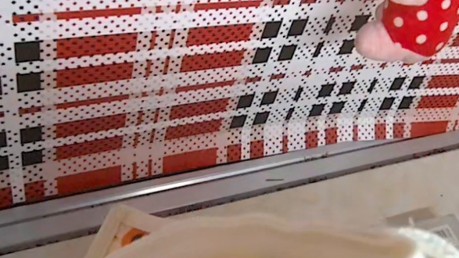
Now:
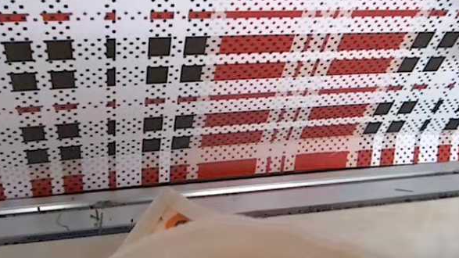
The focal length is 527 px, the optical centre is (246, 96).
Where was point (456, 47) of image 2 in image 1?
[305, 34]
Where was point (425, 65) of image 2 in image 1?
[279, 54]
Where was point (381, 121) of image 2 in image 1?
[246, 114]
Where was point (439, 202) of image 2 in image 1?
[308, 187]
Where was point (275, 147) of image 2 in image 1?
[139, 151]
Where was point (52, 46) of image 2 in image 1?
out of view
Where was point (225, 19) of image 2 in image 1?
[57, 21]
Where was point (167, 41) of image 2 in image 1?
out of view
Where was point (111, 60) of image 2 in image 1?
out of view
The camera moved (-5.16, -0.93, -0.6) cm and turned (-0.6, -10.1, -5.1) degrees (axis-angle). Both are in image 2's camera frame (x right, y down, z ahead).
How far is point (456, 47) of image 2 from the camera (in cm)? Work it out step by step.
Same point in image 1: (305, 34)
Lens distortion: small
Corrected for the turn = (305, 34) rotated by (0.6, 10.1, 5.1) degrees = (408, 36)
Shift in x = 408 - 456 = -48 px
Pixels from centre = 408 - 246 = 162 px
Depth = (focal length × move right - pixels from centre × move ahead) / shift = (527 × (-5.16) - 162 × (-0.6)) / (-48) = (-2719.32 - (-97.2)) / (-48) = -2622.12 / (-48) = 54.6 cm
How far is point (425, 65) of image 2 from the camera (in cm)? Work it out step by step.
Same point in image 1: (279, 54)
Lens distortion: small
Corrected for the turn = (279, 54) rotated by (0.6, 10.1, 5.1) degrees = (378, 55)
Shift in x = 378 - 425 = -47 px
Pixels from centre = 378 - 246 = 132 px
Depth = (focal length × move right - pixels from centre × move ahead) / shift = (527 × (-5.16) - 132 × (-0.6)) / (-47) = (-2719.32 - (-79.2)) / (-47) = -2640.12 / (-47) = 56.2 cm
